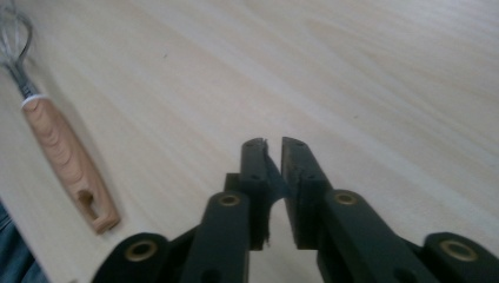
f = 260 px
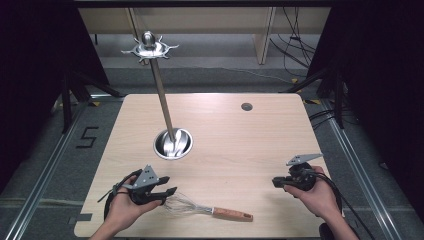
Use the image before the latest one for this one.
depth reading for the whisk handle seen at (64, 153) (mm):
242
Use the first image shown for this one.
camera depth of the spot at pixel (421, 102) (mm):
188
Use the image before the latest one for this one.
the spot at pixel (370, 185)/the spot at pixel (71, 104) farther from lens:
spot at pixel (71, 104)
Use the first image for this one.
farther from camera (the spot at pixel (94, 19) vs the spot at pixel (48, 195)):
spot at pixel (94, 19)
